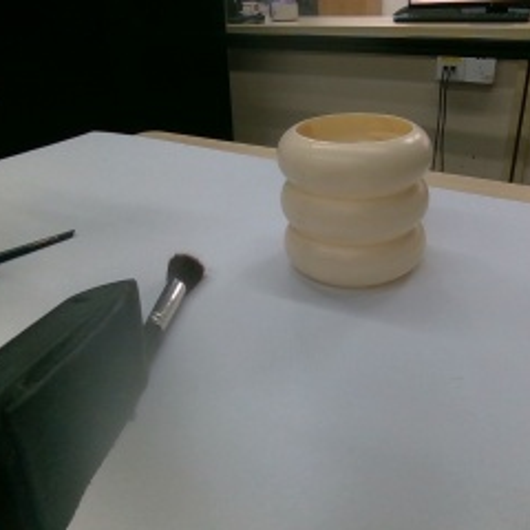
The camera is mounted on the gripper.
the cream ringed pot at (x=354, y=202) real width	9.6 centimeters
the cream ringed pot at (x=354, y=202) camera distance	29.5 centimeters
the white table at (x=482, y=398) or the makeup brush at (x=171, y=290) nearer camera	the white table
